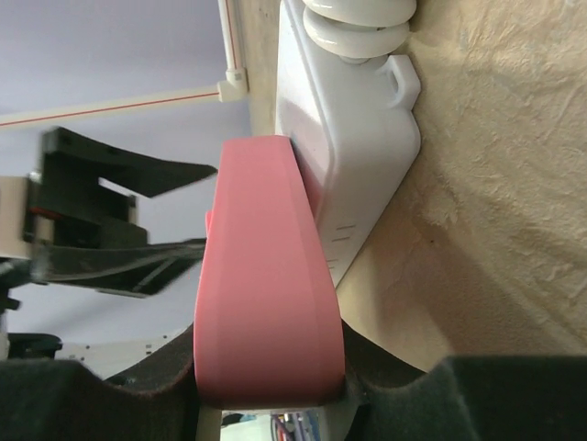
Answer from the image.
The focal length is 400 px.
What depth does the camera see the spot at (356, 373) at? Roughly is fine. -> Approximately 9 centimetres.
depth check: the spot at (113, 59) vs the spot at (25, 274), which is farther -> The spot at (113, 59).
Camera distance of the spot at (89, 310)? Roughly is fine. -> Approximately 87 centimetres.
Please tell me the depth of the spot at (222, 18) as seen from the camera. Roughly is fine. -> Approximately 61 centimetres.
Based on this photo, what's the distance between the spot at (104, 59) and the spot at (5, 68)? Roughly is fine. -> Approximately 16 centimetres.
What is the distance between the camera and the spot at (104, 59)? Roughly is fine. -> Approximately 67 centimetres.
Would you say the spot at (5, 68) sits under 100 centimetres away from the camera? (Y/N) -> Y.
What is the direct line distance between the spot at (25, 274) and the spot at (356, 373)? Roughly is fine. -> Approximately 33 centimetres.
